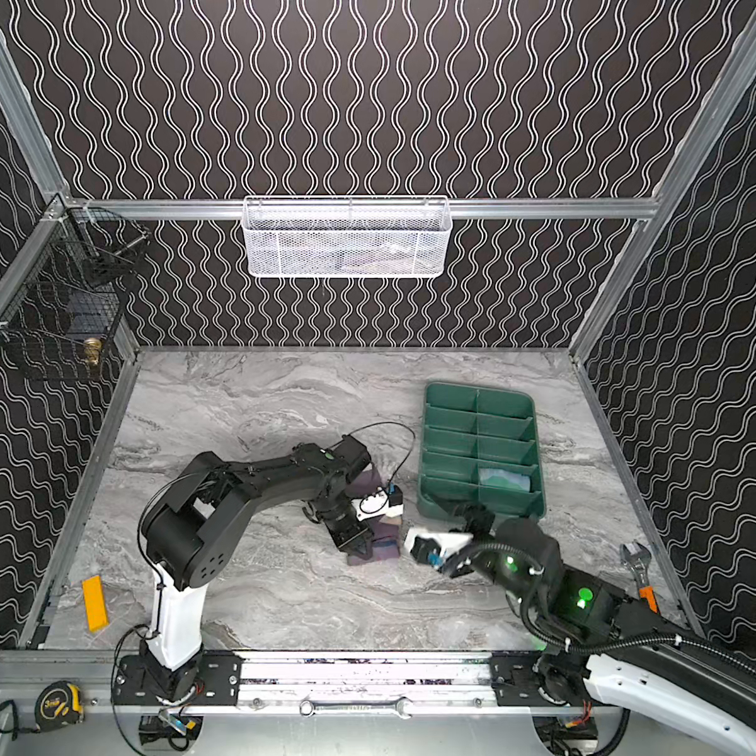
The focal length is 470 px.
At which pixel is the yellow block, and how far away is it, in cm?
(95, 591), 85.0 cm
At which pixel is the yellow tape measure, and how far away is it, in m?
(60, 702), 0.711 m
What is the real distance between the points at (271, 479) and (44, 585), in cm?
63.5
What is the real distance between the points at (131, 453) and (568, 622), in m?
0.87
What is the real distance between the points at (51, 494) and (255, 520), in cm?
40.9
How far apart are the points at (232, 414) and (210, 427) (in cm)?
5.9
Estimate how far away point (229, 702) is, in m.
0.74
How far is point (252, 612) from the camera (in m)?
0.83
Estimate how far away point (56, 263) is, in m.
0.95
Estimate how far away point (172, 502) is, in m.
0.53
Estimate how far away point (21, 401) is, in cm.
83.4
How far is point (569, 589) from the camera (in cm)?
58.4
